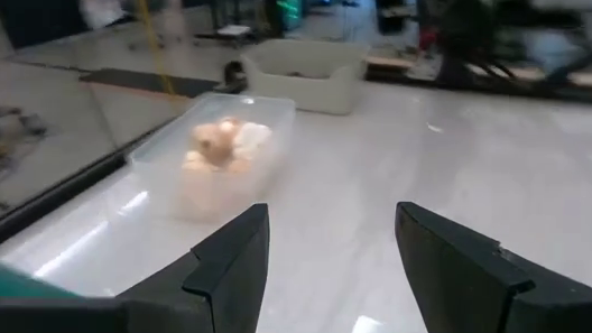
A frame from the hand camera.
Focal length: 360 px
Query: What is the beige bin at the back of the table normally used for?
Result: It is used for storing or carrying things.
Query: Would you say the point at pixel (230, 139) or the point at (407, 77) is farther from the camera?
Result: The point at (407, 77).
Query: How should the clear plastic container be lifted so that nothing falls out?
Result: Keep it level and hold it firmly
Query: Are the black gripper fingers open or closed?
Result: Open
